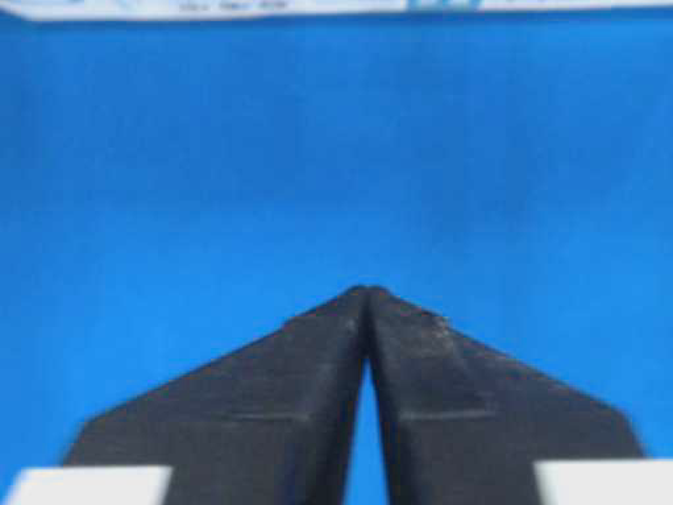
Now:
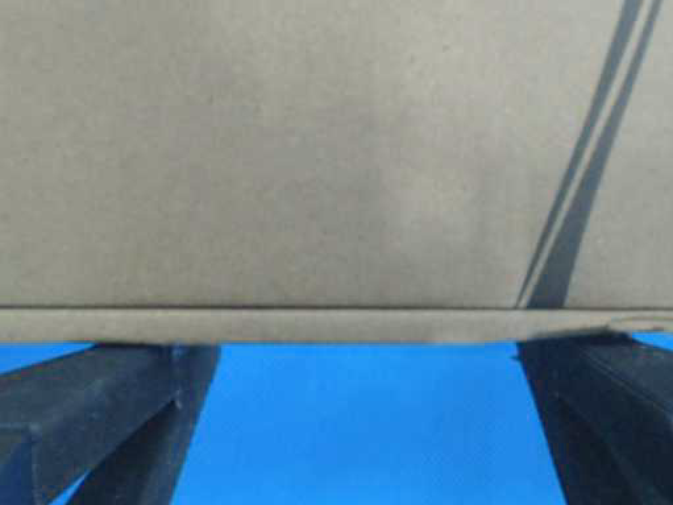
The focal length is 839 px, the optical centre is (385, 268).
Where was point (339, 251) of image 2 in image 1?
out of view
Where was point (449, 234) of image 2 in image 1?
out of view
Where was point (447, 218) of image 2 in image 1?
out of view
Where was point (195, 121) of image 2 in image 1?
out of view
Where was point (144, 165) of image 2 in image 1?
out of view
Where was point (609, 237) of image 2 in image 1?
out of view
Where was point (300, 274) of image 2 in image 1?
out of view
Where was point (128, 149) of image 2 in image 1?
out of view
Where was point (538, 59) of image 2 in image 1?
out of view
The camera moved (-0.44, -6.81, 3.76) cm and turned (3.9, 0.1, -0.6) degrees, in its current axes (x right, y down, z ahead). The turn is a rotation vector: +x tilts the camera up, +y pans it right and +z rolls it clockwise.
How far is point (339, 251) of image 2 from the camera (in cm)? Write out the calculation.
Same point in image 1: out of view, so can't triangulate
Depth by eye ≈ 12.8 cm
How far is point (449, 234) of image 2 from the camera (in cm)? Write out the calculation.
Same point in image 1: out of view, so can't triangulate
Depth by eye ≈ 12.8 cm
